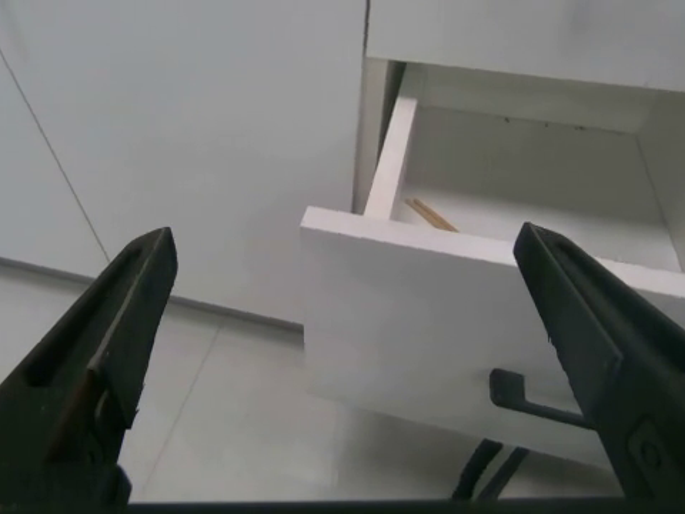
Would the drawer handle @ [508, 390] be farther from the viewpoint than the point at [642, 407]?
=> Yes
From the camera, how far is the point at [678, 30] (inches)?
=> 13.4 in
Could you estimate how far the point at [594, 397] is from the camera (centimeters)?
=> 9.8 cm
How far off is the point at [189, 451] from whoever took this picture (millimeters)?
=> 704 mm
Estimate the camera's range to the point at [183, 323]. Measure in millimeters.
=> 834 mm
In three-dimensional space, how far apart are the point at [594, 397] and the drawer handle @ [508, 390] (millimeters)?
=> 226 mm
